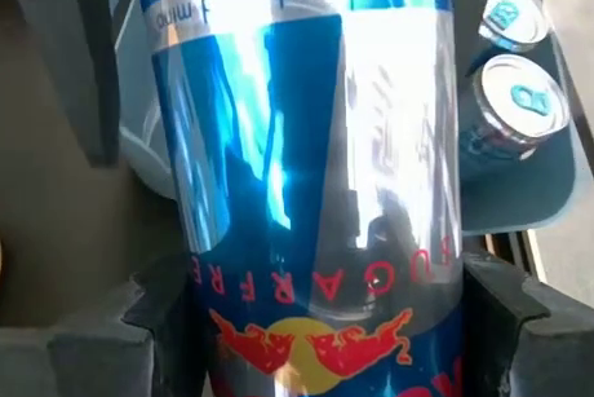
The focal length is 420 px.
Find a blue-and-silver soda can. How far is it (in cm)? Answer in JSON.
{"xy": [301, 162], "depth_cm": 6.1}
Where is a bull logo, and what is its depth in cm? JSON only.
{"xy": [264, 349], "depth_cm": 6.6}
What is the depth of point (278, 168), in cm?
6.2
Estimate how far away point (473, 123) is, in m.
0.232
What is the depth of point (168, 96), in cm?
7.0
